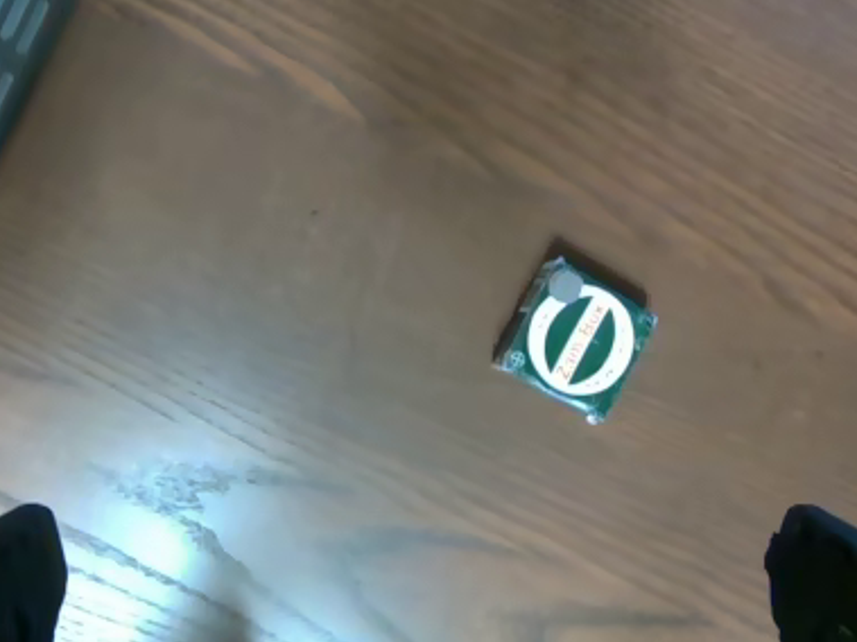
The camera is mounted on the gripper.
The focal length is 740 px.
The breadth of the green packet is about 6.6 centimeters.
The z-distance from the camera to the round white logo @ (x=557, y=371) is 37.6 centimeters.
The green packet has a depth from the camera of 37.7 centimeters.
